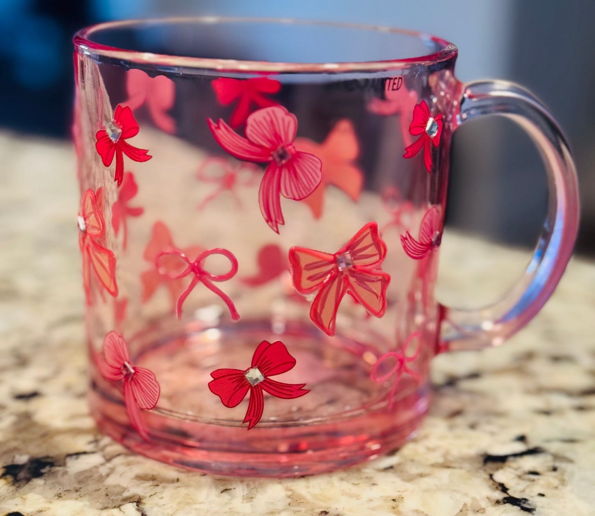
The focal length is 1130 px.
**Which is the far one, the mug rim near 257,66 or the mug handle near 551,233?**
the mug handle

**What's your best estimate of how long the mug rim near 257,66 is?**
about 0.084 metres

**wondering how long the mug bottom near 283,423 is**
about 0.082 metres

